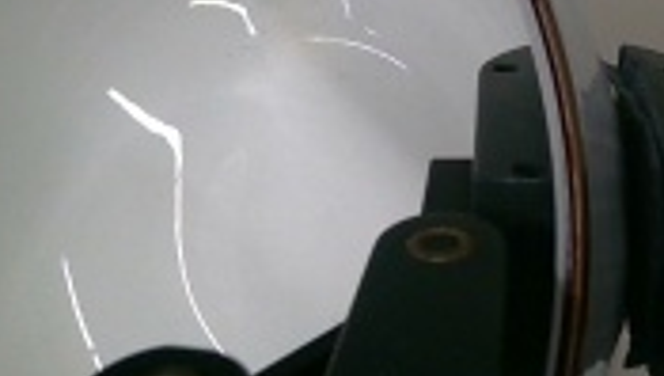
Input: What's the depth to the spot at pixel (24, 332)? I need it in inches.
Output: 7.3 inches
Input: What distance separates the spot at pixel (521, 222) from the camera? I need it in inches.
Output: 3.0 inches
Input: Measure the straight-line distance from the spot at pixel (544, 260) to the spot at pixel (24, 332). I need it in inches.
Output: 5.4 inches
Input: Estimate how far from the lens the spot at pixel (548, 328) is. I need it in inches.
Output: 3.0 inches
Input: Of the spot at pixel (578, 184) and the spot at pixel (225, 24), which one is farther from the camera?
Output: the spot at pixel (225, 24)
